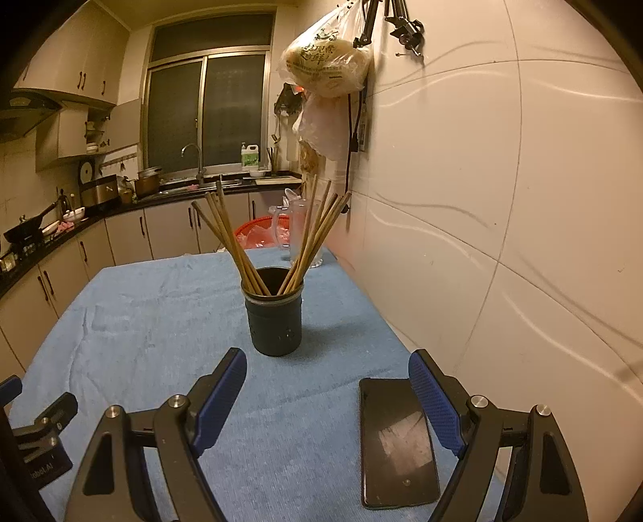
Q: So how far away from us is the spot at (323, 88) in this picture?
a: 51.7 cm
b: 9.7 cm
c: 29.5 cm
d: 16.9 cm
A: a
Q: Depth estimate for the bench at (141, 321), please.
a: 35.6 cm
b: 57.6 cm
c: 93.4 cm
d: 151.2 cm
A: a
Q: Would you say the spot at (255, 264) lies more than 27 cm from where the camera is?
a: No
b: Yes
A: b
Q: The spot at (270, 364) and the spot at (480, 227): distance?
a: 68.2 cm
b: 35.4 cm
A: b
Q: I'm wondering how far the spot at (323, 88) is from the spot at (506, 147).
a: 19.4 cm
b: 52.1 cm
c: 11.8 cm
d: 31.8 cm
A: b
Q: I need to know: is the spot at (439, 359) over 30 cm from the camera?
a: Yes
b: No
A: a
